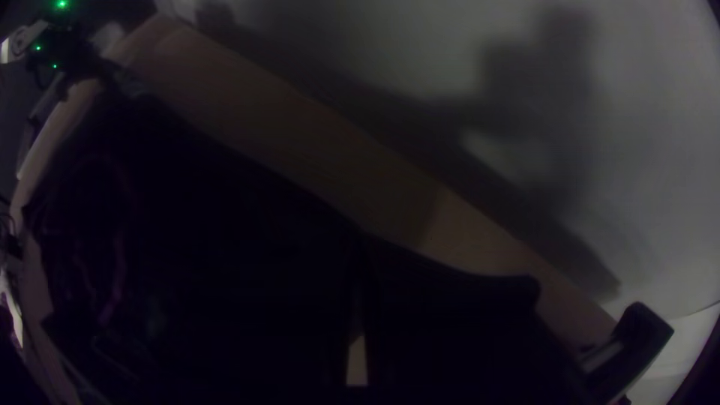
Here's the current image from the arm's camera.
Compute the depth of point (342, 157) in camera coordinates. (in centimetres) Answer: Roughly 25.1 centimetres from the viewpoint.
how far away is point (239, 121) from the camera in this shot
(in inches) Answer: Around 10.4 inches.
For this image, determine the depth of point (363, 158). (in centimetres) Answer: Around 25.2 centimetres.
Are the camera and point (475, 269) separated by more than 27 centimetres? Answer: No.
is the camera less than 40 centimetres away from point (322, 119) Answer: Yes.
